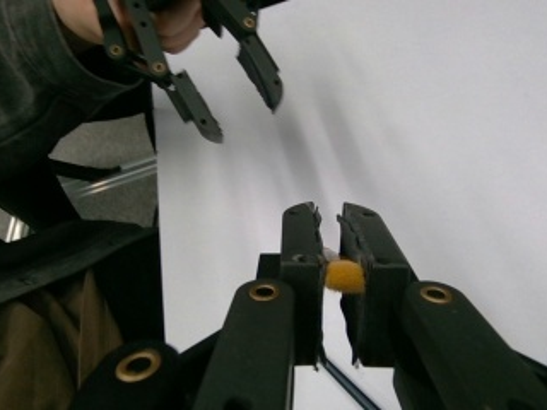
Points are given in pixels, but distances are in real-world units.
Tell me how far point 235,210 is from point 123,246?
21.6cm

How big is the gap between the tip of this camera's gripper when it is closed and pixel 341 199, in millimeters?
191

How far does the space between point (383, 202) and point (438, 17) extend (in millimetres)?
249

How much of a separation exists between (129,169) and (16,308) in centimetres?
106.5

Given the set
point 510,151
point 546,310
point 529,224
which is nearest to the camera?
point 546,310

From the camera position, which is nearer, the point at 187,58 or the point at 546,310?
the point at 546,310

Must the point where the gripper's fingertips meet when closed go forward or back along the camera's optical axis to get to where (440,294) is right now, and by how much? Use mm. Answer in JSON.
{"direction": "back", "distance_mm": 41}

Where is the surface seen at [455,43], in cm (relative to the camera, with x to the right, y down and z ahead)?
(18.5, -16.4, 36.6)

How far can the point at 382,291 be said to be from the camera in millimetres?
77

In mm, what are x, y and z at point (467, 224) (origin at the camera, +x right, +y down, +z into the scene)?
(138, 14, 257)

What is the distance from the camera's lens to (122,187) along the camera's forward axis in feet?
4.373

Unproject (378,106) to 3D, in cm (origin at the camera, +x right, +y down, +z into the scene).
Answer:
(9.9, -9.2, 34.4)

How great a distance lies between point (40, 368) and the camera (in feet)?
1.086

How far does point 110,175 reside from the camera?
4.512 ft

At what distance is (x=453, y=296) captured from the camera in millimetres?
69

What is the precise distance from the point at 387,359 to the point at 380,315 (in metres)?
0.011

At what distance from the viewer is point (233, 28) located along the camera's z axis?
0.223 m

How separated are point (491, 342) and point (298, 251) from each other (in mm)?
41

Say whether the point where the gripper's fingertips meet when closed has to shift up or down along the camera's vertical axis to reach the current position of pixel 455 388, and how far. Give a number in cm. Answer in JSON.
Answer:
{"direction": "down", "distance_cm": 1.9}

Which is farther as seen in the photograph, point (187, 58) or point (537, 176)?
point (187, 58)

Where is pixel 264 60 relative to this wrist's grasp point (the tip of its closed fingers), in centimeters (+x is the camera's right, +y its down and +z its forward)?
(-1.9, -9.1, 10.4)

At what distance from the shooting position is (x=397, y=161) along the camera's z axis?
304mm

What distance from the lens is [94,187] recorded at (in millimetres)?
1363

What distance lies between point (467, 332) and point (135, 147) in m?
1.493

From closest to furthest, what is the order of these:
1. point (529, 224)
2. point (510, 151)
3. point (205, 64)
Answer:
point (529, 224), point (510, 151), point (205, 64)

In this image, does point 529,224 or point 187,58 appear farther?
point 187,58

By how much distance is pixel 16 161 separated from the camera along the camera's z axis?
0.349 metres
